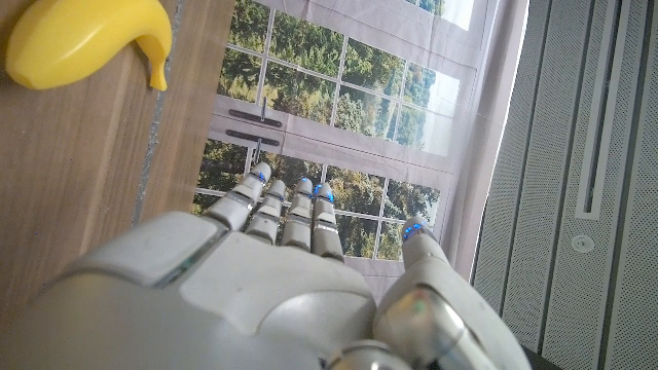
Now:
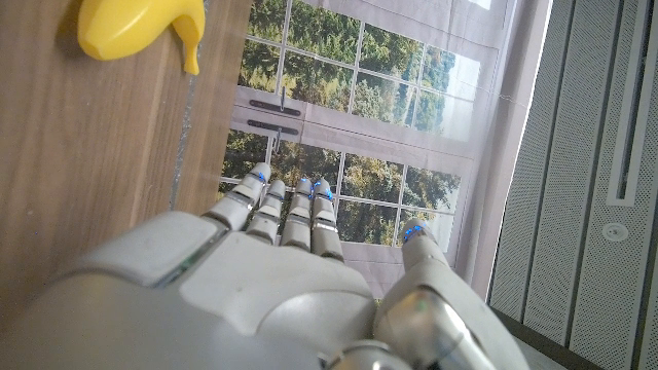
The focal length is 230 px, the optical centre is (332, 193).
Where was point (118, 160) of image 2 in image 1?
[65, 187]
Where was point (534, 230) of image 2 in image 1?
[510, 240]
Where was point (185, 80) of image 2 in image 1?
[151, 95]
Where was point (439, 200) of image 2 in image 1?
[419, 213]
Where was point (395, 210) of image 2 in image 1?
[376, 222]
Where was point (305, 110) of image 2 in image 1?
[287, 121]
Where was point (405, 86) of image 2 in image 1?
[387, 101]
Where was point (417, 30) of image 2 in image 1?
[400, 46]
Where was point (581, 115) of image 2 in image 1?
[553, 132]
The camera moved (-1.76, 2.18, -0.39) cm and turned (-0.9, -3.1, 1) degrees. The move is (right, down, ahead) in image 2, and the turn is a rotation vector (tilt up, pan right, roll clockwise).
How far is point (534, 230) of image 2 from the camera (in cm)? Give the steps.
In image 1: (510, 240)
Lens distortion: small
Corrected for the turn = (510, 240) rotated by (0.9, 3.1, -1) degrees = (531, 235)
Parallax in y = 235 - 230 = 5 px, too small to triangulate
Estimated depth ~ 125.4 cm
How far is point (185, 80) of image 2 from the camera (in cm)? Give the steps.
In image 1: (151, 95)
Lens distortion: small, but non-square pixels can throw off triangulation
Estimated depth ~ 28.9 cm
